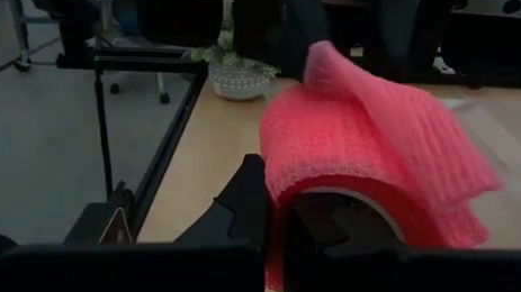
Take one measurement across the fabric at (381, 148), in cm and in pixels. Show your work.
Real span: about 4.6 cm
Opposite edges: (266, 174), (463, 130)
Span in the image = sqrt((463 - 266)^2 + (174 - 130)^2) = 202 px
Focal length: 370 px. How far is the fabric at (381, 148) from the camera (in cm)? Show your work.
Depth = focal length * real span / span in the image = 370 * 4.6 / 202 = 8.4 cm
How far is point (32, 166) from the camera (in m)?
1.648
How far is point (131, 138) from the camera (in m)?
1.860
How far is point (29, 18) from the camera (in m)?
2.650
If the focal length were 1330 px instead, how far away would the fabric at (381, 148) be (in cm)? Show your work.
Depth = focal length * real span / span in the image = 1330 * 4.6 / 202 = 30.3 cm
